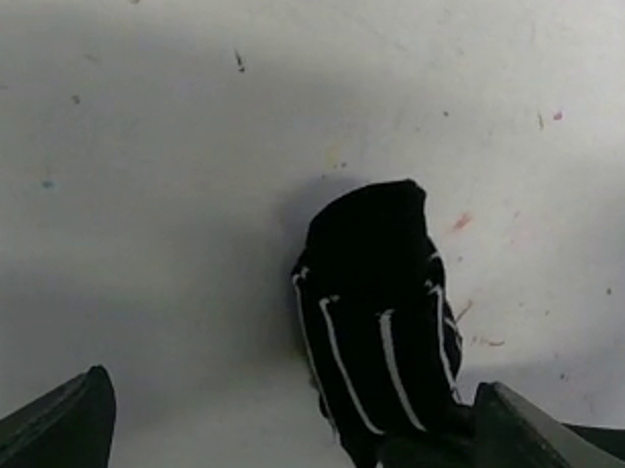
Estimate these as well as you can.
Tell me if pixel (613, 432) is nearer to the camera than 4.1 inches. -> no
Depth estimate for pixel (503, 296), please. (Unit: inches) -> 9.2
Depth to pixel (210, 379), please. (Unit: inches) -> 7.4
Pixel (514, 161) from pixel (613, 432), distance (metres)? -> 0.079
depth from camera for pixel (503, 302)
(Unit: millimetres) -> 234
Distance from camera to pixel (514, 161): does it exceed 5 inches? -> yes
